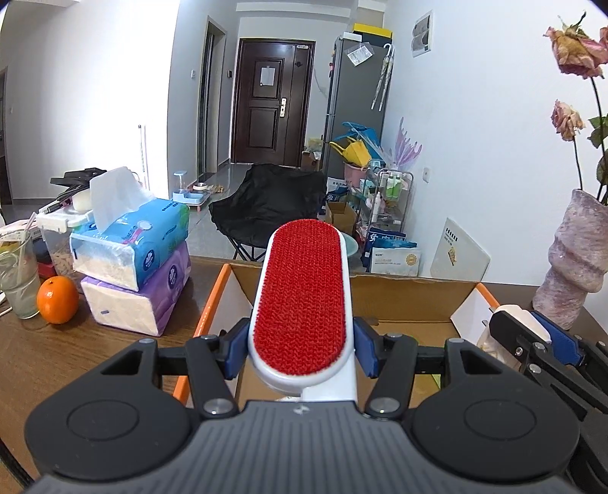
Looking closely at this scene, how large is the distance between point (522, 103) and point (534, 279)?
0.639 metres

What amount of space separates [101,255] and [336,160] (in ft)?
8.884

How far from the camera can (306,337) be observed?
12.3 centimetres

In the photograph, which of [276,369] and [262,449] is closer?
[262,449]

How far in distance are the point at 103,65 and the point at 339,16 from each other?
3290 mm

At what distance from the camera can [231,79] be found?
11.975ft

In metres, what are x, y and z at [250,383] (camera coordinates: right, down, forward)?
(-0.052, 0.127, 0.255)

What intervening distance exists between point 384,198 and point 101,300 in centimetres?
174.1

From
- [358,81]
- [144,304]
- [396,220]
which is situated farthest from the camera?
[358,81]

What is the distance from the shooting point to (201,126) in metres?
3.075

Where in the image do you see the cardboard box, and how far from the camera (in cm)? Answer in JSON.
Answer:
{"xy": [410, 296], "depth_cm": 33.6}

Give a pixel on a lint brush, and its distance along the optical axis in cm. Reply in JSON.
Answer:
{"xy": [304, 296], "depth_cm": 14.4}

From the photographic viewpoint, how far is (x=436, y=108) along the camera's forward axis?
144.3 cm

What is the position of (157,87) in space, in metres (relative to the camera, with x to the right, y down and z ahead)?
(-1.259, -1.441, 1.927)

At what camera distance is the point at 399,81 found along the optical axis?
6.771 feet

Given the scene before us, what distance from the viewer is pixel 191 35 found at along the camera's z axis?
2050mm

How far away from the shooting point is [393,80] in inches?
88.00

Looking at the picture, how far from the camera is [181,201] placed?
246.8cm

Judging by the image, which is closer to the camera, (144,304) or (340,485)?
(340,485)
